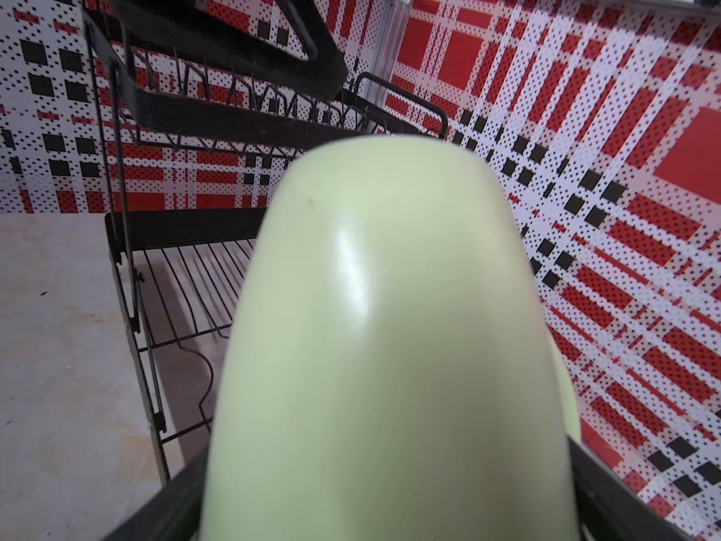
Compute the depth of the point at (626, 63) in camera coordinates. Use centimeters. 32.6 centimeters.
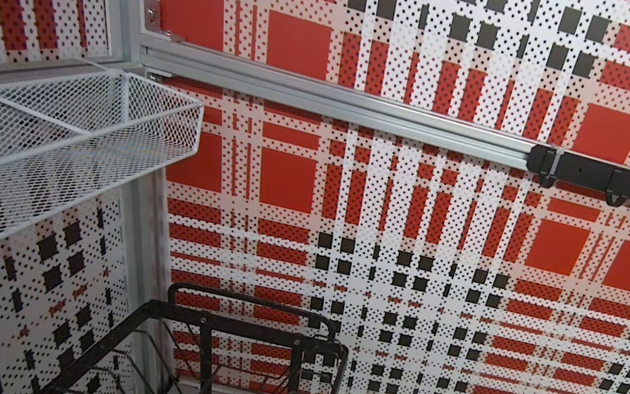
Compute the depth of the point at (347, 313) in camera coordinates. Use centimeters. 60.9 centimeters.
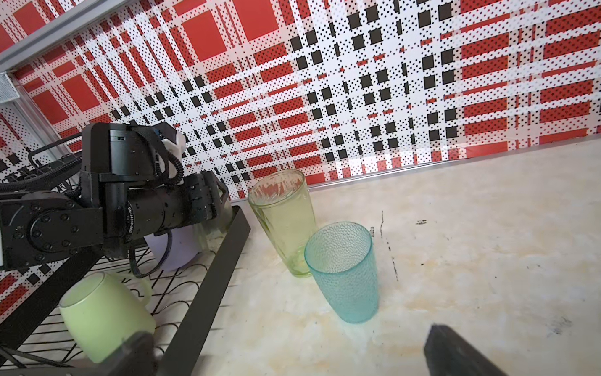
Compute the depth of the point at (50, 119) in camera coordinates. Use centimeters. 71.8 centimeters.
